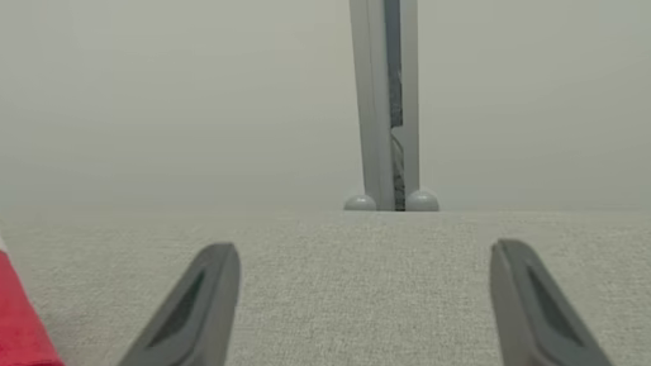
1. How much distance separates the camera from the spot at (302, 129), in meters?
0.715
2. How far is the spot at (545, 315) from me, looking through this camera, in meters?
0.086
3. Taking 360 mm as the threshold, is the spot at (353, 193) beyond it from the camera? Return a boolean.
true
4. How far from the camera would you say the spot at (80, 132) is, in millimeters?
764
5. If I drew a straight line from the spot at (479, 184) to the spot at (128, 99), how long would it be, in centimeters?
41.8
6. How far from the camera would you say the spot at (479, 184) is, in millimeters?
714
